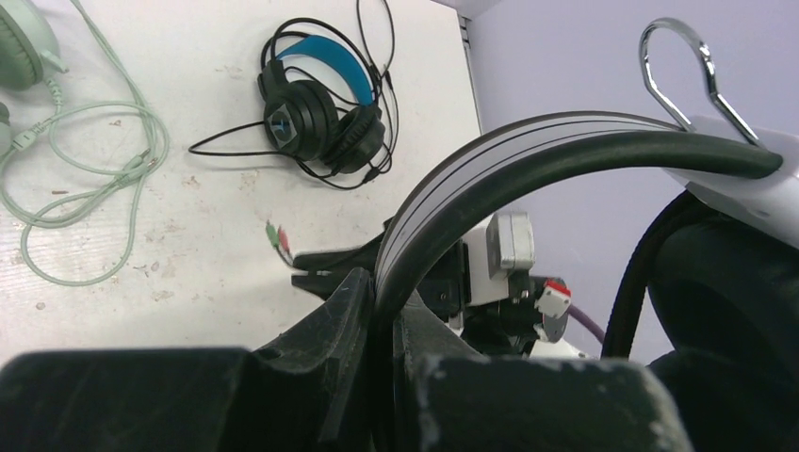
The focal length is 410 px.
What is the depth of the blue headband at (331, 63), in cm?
58.6
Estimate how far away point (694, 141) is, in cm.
8.6
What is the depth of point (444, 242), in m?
0.092
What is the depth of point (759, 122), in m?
0.585
